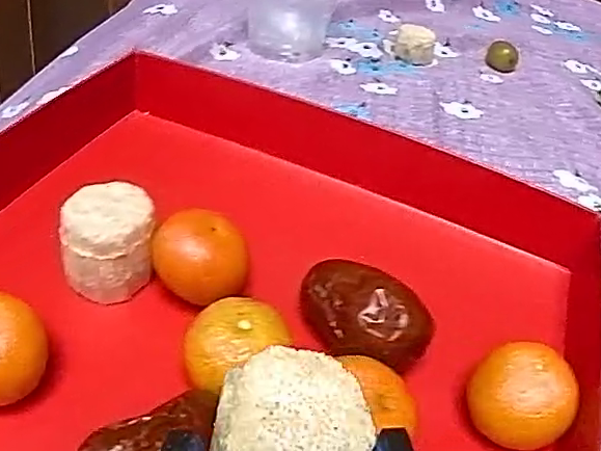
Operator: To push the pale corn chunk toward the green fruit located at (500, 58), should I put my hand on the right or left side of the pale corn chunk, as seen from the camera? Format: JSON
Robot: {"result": "left"}
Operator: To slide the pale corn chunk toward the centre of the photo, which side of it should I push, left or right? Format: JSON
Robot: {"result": "left"}
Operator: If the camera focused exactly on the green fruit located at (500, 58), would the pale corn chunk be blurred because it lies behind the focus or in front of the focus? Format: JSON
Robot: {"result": "in front of the focus"}
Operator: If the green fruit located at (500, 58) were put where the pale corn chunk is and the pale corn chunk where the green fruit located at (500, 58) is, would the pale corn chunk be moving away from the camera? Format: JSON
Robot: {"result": "yes"}
